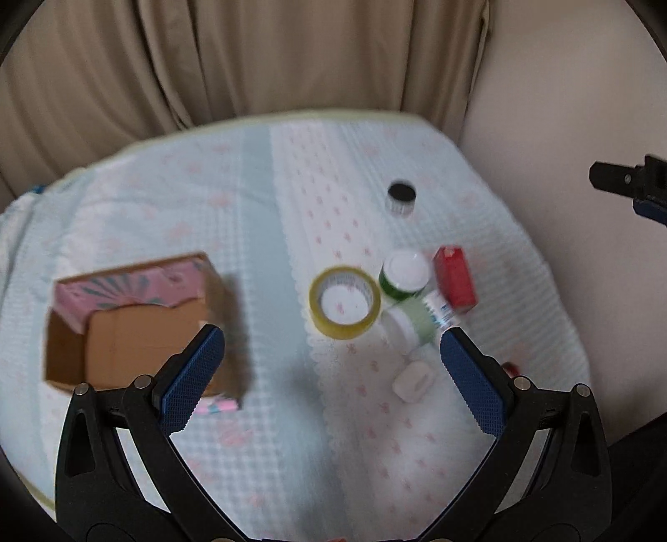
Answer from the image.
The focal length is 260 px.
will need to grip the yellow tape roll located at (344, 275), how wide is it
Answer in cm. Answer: 9.6 centimeters
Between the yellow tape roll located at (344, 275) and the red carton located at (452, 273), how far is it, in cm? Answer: 16.4 centimeters
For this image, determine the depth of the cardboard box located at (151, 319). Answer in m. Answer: 0.316 meters
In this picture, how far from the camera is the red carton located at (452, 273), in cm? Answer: 35.0 centimeters
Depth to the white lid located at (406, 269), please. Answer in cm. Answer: 35.8 centimeters
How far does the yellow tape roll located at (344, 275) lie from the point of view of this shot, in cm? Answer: 37.9 centimeters
